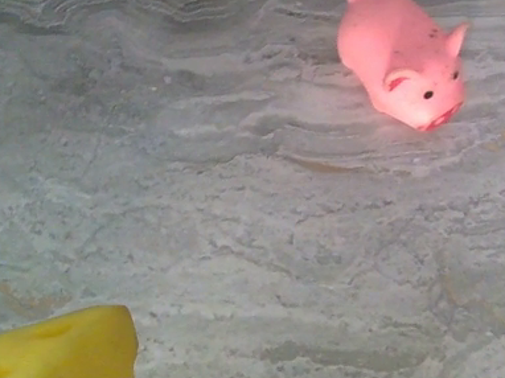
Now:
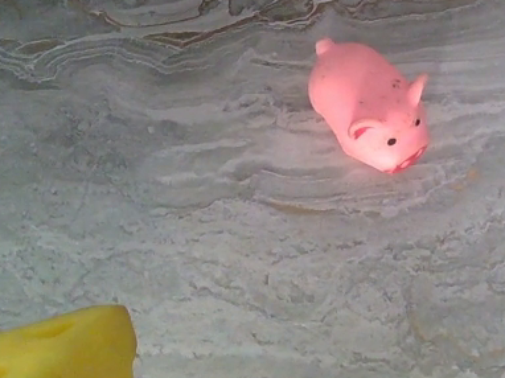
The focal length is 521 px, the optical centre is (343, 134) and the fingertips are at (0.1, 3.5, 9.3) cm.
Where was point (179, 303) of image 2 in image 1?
[198, 262]
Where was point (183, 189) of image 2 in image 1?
[202, 143]
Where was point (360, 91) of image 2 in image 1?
[395, 40]
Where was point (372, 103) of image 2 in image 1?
[408, 53]
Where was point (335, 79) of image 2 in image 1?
[368, 28]
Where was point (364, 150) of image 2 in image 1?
[398, 103]
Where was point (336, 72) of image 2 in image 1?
[369, 20]
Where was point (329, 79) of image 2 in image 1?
[362, 28]
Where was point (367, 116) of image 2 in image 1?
[404, 66]
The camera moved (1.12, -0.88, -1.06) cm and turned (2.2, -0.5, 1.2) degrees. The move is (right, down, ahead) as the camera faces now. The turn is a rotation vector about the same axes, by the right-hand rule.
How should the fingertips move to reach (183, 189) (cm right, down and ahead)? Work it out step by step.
Match in image 1: (202, 143)
Lens distortion: small
Without the rotation = (202, 143) rotated by (-2.2, 0.5, -1.2) degrees = (207, 166)
Disparity in x = 207 - 183 = 24 px
Pixels from centre = 207 - 343 = -136 px
Depth = (focal length × move right - pixels from centre × move ahead) / disparity = (521 × 1.12 - (-136) × (-1.06)) / 24 = (583.52 - 144.16) / 24 = 439.36 / 24 = 18.3 cm
Right of the camera = (x - centre x) × depth / focal length = (183 - 343) × 18.3 / 521 = -5.6 cm
Down from the camera = (y - centre y) × depth / focal length = (189 - 134) × 18.3 / 521 = 1.9 cm
Offset = (right, down, depth) - fingertips = (-5.6, 1.9, 18.3) - (0.1, 3.5, 9.3) = (-5.7, -1.6, 9.0) cm
Between the fingers? no
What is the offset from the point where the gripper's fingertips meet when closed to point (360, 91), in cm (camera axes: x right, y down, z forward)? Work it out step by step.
Match in image 1: (395, 40)
Lens distortion: small
Without the rotation = (395, 40) rotated by (-2.2, 0.5, -1.2) degrees = (397, 59)
Disparity in x = 397 - 360 = 37 px
Pixels from centre = 397 - 343 = 54 px
Depth = (focal length × move right - pixels from centre × move ahead) / disparity = (521 × 1.12 - 54 × (-1.06)) / 37 = (583.52 - (-57.24)) / 37 = 640.76 / 37 = 17.3 cm
Right of the camera = (x - centre x) × depth / focal length = (360 - 343) × 17.3 / 521 = 0.6 cm
Down from the camera = (y - centre y) × depth / focal length = (91 - 134) × 17.3 / 521 = -1.4 cm
Offset = (right, down, depth) - fingertips = (0.6, -1.4, 17.3) - (0.1, 3.5, 9.3) = (0.5, -4.9, 8.0) cm
Between the fingers? no
